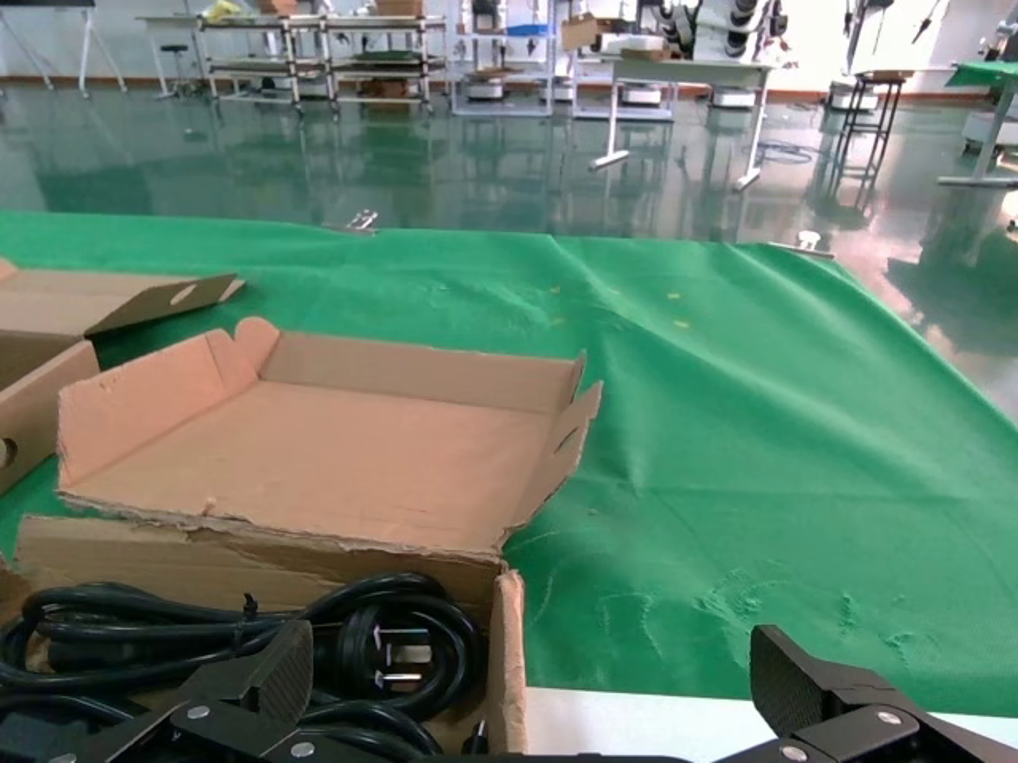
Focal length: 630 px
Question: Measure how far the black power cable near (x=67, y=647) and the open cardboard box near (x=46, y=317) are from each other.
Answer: approx. 31.1 cm

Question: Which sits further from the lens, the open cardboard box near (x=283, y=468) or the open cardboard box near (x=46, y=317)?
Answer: the open cardboard box near (x=46, y=317)

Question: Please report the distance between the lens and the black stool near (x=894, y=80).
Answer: approx. 316.9 cm

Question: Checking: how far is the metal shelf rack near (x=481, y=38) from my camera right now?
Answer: approx. 413.6 cm

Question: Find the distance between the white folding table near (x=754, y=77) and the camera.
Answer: approx. 264.1 cm

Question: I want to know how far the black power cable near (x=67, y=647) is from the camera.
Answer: approx. 24.8 cm

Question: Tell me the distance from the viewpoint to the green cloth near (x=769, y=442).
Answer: approx. 39.0 cm

